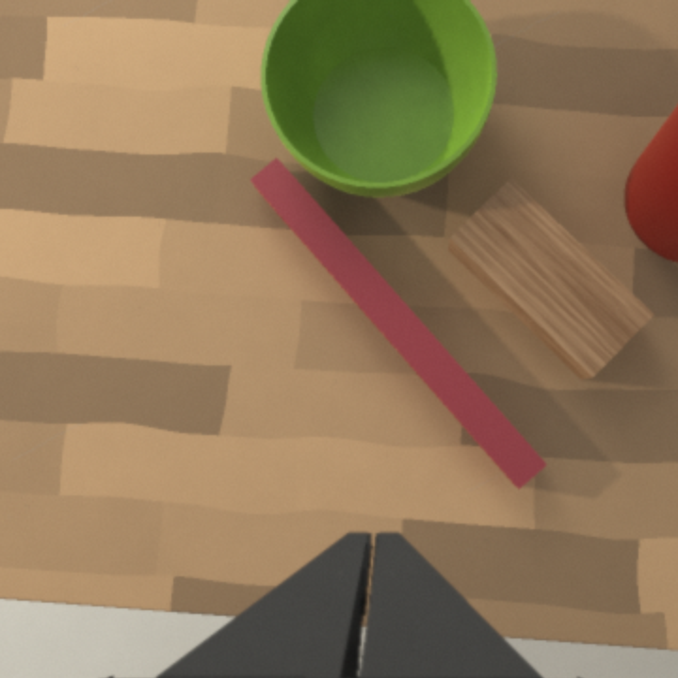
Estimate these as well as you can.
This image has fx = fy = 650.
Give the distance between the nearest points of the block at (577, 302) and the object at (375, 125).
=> 3.0 cm
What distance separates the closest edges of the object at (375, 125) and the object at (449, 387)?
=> 1.2 cm
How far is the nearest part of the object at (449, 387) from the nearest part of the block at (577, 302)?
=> 5.0 cm
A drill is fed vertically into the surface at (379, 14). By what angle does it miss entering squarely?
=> 63°
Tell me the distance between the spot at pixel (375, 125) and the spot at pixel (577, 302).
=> 18.8 cm
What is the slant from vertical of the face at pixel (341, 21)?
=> 26°
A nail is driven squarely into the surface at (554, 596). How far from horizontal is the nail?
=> 90°
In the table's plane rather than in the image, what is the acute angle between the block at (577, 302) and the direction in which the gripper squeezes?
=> 45°
